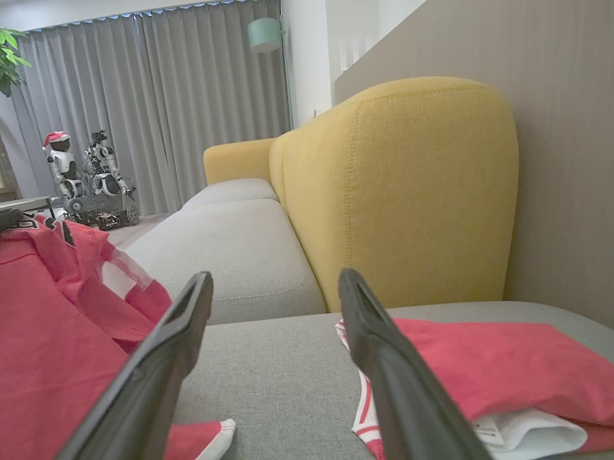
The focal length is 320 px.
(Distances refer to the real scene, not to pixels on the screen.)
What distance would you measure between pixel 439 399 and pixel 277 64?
387.0 cm

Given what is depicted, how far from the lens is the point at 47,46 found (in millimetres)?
3033

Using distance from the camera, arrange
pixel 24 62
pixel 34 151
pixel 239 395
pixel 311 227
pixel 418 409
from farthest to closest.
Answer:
pixel 34 151, pixel 24 62, pixel 311 227, pixel 239 395, pixel 418 409

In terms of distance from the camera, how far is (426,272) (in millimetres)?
542

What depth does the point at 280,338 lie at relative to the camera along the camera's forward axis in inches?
14.09

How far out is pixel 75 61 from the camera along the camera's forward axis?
3112 millimetres

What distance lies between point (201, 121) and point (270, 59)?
38.89 inches

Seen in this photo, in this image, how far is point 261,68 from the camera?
3.455 meters

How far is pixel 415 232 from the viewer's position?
52.0cm

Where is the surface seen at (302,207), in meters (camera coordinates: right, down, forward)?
(-0.014, -0.062, 0.885)

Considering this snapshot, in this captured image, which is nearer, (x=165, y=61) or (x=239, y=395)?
(x=239, y=395)

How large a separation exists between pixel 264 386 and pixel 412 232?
34.8cm

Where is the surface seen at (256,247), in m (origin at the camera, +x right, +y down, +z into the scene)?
(-0.124, 0.044, 0.773)

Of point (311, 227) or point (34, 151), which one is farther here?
point (34, 151)

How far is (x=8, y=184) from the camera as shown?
8.273ft

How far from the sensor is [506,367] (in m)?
0.244

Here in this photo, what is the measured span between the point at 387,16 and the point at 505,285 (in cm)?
149.0

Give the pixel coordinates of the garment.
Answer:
(15, 345)
